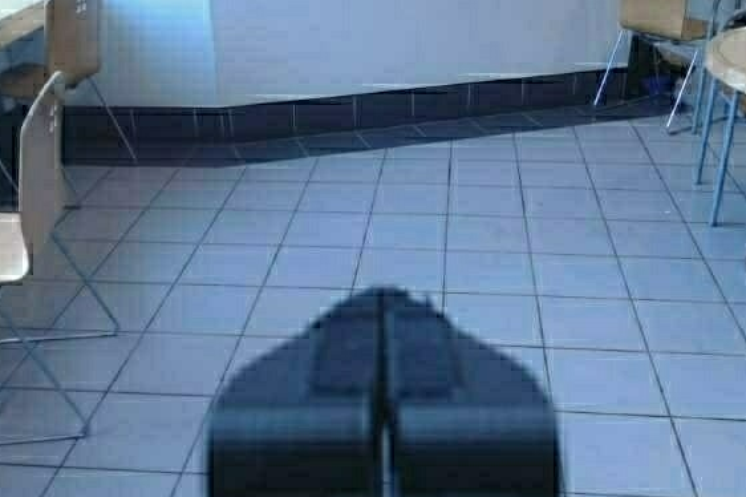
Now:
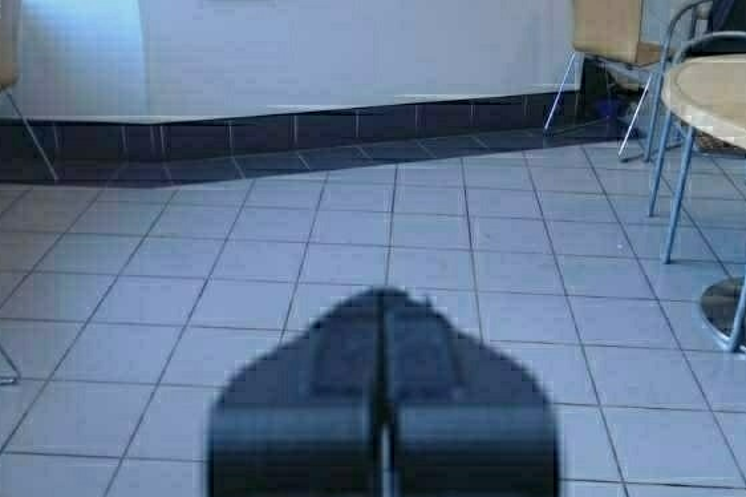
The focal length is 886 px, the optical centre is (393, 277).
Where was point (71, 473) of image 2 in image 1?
[168, 410]
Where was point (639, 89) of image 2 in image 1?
[685, 65]
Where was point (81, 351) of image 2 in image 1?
[170, 309]
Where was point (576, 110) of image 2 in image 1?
[625, 88]
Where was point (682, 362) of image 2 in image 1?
[727, 313]
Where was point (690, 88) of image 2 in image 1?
[732, 54]
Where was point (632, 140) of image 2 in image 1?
[679, 113]
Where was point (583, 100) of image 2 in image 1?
[631, 77]
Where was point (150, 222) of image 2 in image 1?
[224, 197]
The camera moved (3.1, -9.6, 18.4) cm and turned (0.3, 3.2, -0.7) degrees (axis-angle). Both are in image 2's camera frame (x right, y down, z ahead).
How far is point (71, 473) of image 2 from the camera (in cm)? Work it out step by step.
In image 1: (168, 410)
Lens distortion: small
With the camera's turn undone = (168, 410) rotated by (-0.3, -3.2, 0.7) degrees = (113, 414)
Parallax in y = 414 - 473 = -59 px
Pixels from centre = 414 - 277 = 137 px
Depth = (focal length * move down - pixels from centre * move ahead) / parallax = (886 * (-9.6) - 137 * 18.4) / (-59) = (-8505.6 - 2520.8) / (-59) = -11026.4 / (-59) = 186.9 cm
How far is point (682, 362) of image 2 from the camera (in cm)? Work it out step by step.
In image 1: (727, 313)
Lens distortion: small
With the camera's turn undone = (727, 313) rotated by (-0.3, -3.2, 0.7) degrees = (671, 321)
Parallax in y = 321 - 362 = -41 px
Pixels from centre = 321 - 277 = 44 px
Depth = (focal length * move down - pixels from centre * move ahead) / parallax = (886 * (-9.6) - 44 * 18.4) / (-41) = (-8505.6 - 809.6) / (-41) = -9315.2 / (-41) = 227.2 cm
